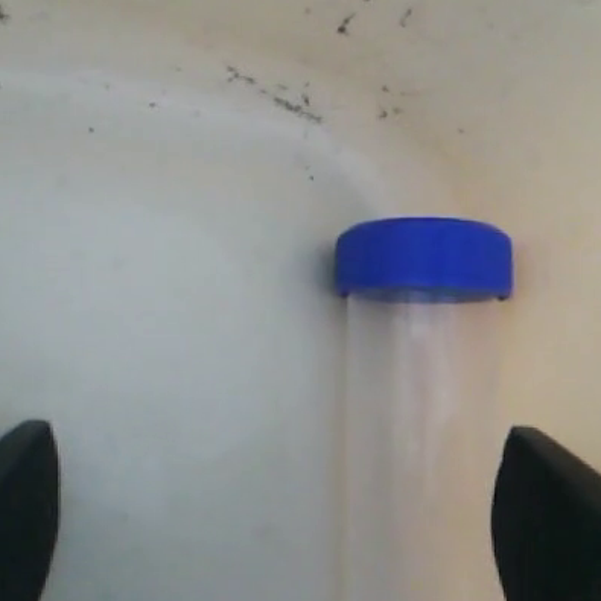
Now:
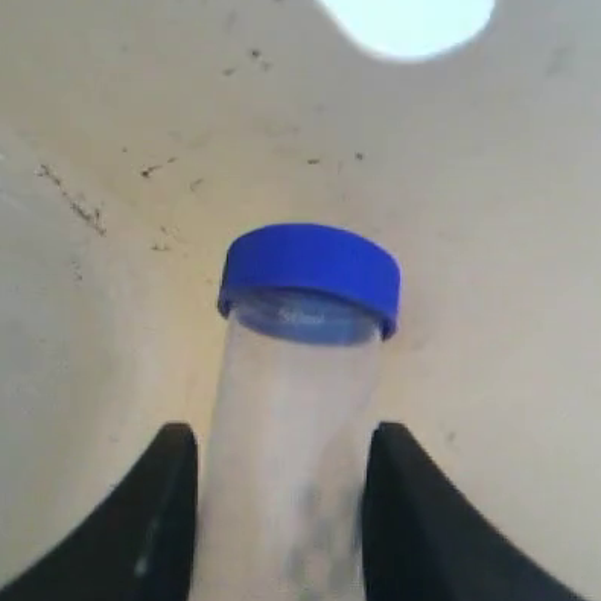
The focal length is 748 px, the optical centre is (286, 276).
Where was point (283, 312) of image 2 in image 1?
moved
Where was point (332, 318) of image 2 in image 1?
moved
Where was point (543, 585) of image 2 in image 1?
on the gripper
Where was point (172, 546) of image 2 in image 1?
on the gripper
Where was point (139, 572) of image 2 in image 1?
on the gripper
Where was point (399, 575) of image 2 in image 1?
on the gripper
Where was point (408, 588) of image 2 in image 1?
on the gripper
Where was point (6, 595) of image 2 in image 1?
on the gripper
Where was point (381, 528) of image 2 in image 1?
on the gripper
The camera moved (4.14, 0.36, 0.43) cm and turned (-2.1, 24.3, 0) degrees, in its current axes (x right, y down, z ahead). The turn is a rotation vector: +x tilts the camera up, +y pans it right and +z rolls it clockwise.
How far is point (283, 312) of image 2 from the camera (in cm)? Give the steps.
In image 1: it moved, so can't triangulate
Estimated depth: about 12.1 cm
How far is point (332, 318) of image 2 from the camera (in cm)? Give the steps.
In image 1: it moved, so can't triangulate
Estimated depth: about 12.0 cm
